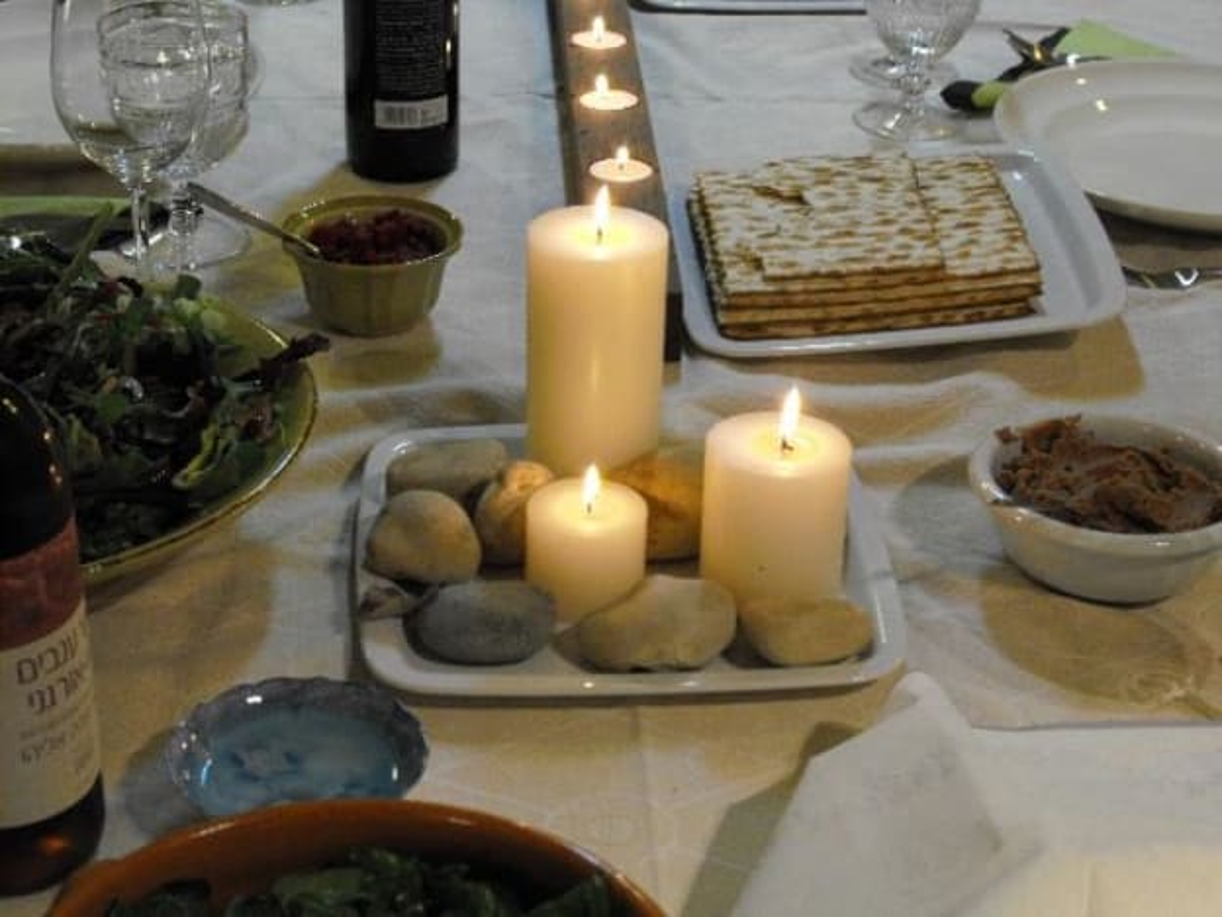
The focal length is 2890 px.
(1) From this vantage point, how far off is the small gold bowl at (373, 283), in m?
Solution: 1.608 m
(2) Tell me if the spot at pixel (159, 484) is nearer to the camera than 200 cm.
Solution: yes
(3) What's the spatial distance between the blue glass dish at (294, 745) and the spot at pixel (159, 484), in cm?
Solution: 16.7 cm
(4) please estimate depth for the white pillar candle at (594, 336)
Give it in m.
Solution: 1.407 m
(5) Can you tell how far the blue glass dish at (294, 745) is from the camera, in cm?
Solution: 125.1 cm
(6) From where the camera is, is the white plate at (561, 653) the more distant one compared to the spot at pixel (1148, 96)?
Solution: no
